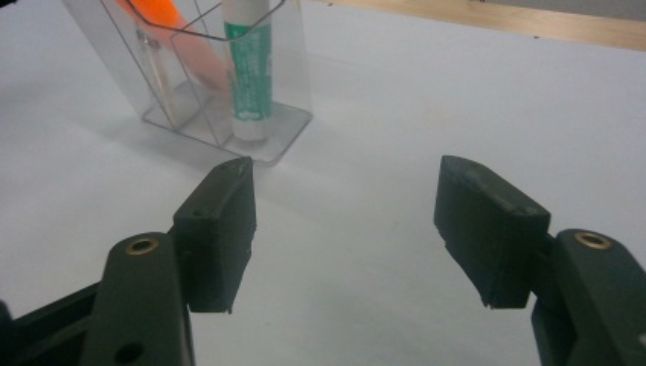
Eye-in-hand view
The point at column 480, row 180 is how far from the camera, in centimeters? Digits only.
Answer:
8.0
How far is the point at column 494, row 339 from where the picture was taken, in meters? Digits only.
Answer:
0.142
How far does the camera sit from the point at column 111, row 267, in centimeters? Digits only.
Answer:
6.2
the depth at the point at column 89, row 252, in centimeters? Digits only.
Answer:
18.5
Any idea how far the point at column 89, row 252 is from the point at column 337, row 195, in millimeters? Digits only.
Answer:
144
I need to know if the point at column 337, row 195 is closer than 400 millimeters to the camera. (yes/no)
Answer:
yes
